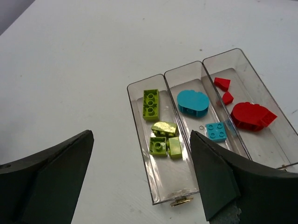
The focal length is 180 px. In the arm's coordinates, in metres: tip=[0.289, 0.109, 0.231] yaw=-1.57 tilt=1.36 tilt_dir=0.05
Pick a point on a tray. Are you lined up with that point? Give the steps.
Tray: at (173, 182)
Spot straight below the gripper: (171, 175)
Offset right in the picture ≈ 0.004 m
Offset up in the picture ≈ -0.014 m
Picture right, in the arm's axes = (cos(yaw), sin(yaw)) = (cos(-1.57), sin(-1.57)) = (0.001, -1.000)
Picture up, in the arm's axes = (-sin(yaw), cos(yaw)) = (1.000, 0.001)
Move = offset right × picture right + offset up × picture up = 0.004 × (0.001, -1.000) + (-0.014) × (1.000, 0.001) = (-0.014, -0.004) m
Goal = tip + move = (0.289, 0.109) + (-0.014, -0.004) = (0.275, 0.105) m
Length of the move = √((-0.014)² + (-0.004)²) = 0.015 m
Lined up (within 0.02 m)? 0.015 < 0.02, so yes
